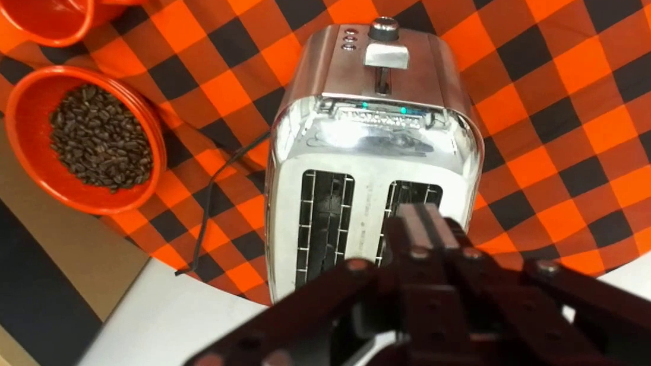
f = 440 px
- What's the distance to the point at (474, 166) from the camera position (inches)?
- The camera is 11.1 in from the point at (474, 166).
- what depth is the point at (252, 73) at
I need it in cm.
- I'd say 45.8 cm.
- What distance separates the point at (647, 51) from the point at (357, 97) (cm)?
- My estimate is 30.7 cm.
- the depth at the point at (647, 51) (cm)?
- Depth: 39.9 cm.
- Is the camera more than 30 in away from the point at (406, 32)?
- no
